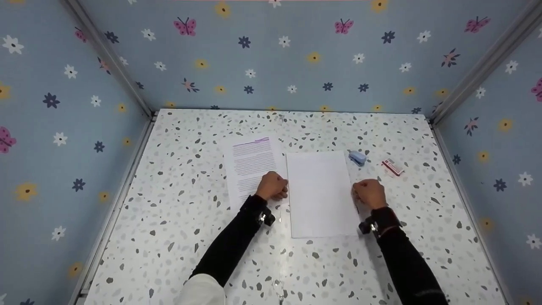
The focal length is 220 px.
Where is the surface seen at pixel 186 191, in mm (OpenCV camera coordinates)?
(-301, 120, 741)

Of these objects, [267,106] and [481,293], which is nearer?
[481,293]

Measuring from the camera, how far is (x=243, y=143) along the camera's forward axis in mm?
837

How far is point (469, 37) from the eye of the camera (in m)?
0.660

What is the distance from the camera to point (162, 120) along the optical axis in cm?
89.7

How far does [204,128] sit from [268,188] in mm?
409

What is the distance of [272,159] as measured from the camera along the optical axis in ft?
2.639

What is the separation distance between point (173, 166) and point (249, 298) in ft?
1.600

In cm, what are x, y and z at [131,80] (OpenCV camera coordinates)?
(-52.8, -27.0, 80.8)

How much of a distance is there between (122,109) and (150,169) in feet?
0.814

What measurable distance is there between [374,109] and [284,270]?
69.9 cm

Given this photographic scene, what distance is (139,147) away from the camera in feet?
2.909

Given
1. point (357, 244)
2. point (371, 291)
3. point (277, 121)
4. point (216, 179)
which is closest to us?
point (371, 291)

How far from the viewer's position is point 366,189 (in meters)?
0.660

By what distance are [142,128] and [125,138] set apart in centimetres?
11.2

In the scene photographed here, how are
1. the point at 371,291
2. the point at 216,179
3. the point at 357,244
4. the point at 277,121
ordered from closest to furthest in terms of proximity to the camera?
the point at 371,291 → the point at 357,244 → the point at 216,179 → the point at 277,121

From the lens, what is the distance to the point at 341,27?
0.652 meters

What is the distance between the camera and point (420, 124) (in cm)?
89.9

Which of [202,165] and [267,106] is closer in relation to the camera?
[202,165]

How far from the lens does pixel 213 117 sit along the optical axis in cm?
91.1

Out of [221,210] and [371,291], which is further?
[221,210]

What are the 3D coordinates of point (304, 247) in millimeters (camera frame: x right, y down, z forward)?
(79, 270, 652)

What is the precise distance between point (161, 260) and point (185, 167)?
0.975ft
